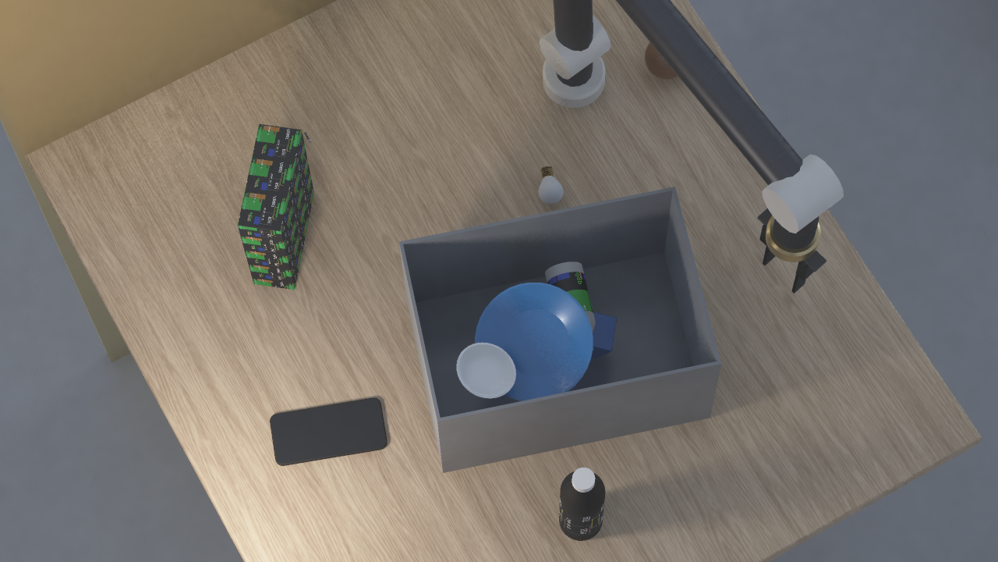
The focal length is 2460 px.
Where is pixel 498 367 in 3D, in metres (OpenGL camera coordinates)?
(-0.001, -0.116, -3.306)

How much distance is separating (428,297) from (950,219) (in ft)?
4.45

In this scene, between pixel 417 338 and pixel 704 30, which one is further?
pixel 704 30

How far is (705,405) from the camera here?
11.076 ft

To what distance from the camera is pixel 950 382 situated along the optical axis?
4.36 m

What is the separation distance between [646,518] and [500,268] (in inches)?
15.90

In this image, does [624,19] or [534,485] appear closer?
[534,485]

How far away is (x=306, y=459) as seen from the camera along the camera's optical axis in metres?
3.41

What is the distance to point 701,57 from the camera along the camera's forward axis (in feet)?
10.31

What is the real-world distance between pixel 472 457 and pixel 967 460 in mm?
1273

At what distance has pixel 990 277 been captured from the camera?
4437mm

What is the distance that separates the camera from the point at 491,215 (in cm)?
355.2

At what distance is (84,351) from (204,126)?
3.025ft

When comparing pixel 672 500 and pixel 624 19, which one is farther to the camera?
pixel 624 19

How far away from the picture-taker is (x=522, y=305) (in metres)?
3.32

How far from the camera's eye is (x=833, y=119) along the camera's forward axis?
4558 millimetres

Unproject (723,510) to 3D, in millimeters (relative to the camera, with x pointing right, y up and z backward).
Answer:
(309, -315, -3382)
